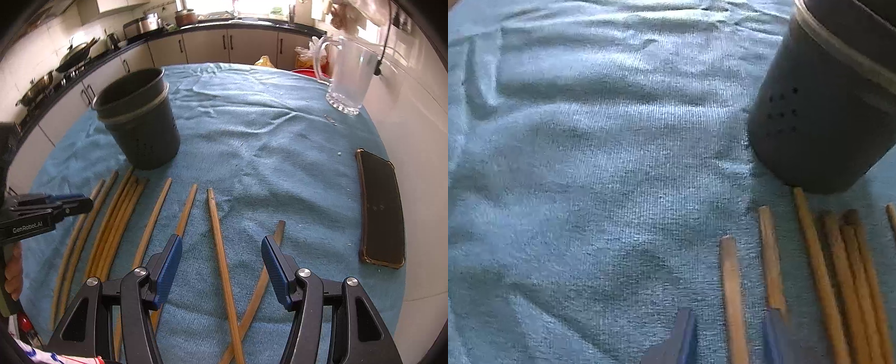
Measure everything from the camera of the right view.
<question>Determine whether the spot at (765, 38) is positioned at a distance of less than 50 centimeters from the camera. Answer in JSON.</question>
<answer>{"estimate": true}</answer>
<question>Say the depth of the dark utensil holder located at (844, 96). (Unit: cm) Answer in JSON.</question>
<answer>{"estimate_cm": 10.7}</answer>
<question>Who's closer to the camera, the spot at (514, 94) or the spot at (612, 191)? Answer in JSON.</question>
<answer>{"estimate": "spot at (612, 191)"}</answer>
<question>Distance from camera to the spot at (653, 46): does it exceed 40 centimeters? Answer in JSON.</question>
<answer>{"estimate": false}</answer>
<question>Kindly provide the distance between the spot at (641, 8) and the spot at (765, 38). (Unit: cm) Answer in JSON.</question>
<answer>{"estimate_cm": 10.6}</answer>
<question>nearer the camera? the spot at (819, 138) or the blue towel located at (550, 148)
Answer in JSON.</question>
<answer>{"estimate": "spot at (819, 138)"}</answer>
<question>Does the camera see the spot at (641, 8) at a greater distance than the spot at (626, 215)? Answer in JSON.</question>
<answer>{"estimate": true}</answer>
